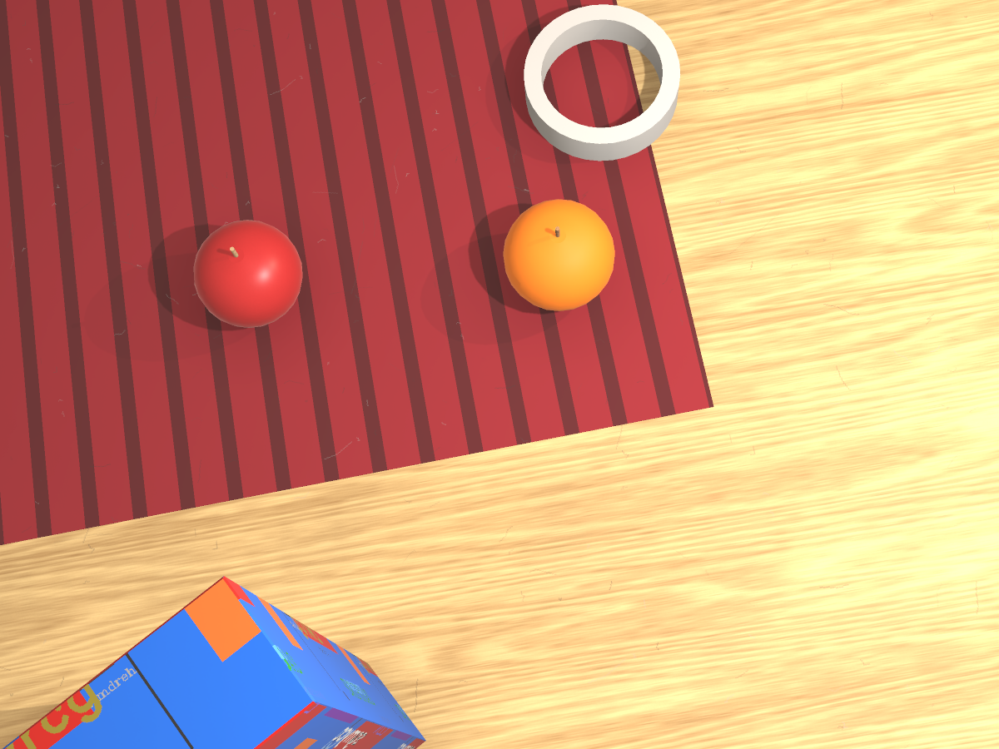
[INFO] the spot at (410, 211) range from camera: 87.4 cm.
[INFO] camera-to-spot at (116, 469) distance: 83.7 cm.
[INFO] 3D dist the spot at (116, 469) to the spot at (410, 720): 23.4 cm.
